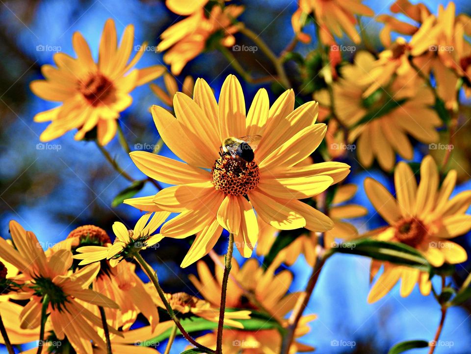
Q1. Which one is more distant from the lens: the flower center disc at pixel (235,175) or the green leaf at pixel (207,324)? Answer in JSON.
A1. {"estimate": "green leaf"}

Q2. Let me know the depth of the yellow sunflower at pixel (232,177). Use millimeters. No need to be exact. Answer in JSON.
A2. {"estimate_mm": 223}

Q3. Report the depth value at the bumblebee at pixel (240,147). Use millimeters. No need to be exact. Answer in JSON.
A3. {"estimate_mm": 225}

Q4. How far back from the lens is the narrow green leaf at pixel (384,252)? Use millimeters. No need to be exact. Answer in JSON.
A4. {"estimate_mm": 270}

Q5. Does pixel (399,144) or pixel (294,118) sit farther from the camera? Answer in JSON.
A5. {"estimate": "pixel (399,144)"}

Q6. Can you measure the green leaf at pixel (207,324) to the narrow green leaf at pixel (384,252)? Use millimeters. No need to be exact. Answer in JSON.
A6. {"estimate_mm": 65}

